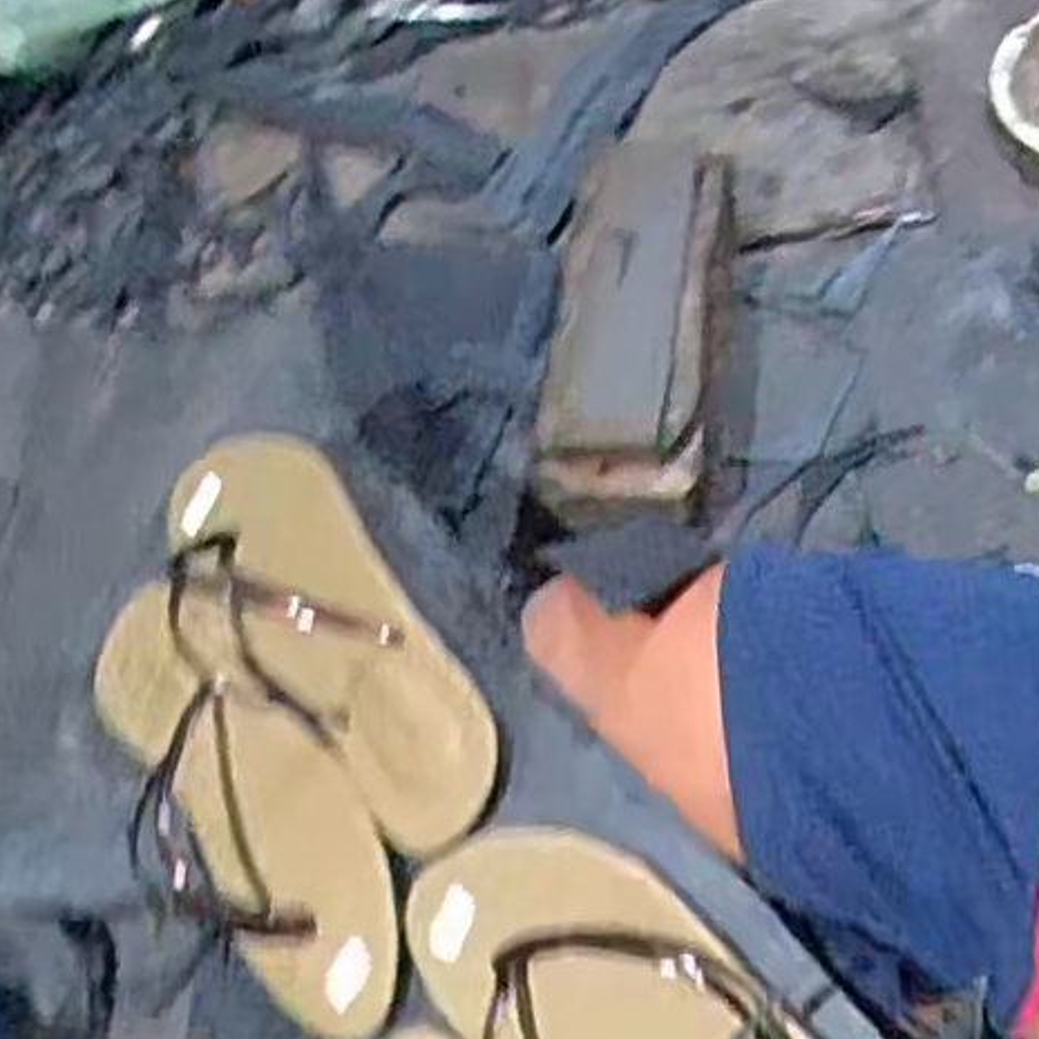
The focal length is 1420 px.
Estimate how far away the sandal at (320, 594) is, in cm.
60.4
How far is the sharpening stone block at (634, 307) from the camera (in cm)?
75.3
